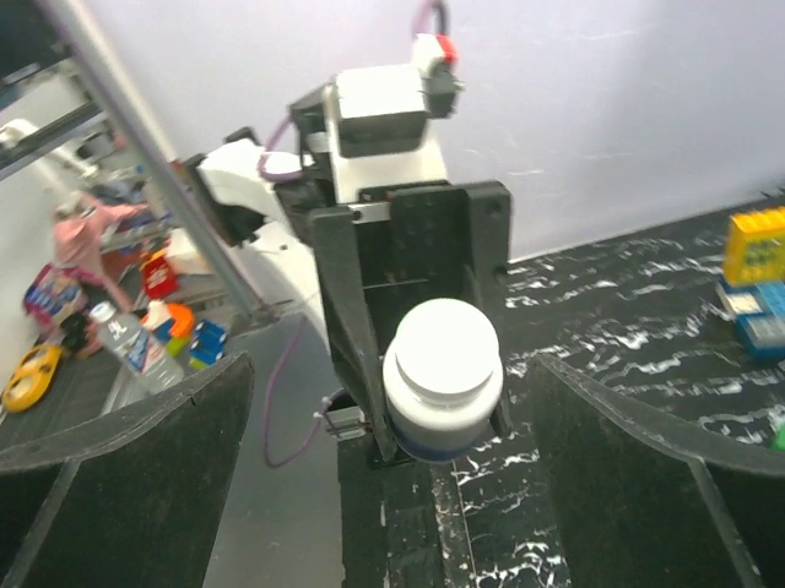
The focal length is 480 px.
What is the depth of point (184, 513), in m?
0.101
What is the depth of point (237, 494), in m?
0.685
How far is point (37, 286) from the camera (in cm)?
247.5
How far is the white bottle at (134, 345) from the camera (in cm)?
75.1
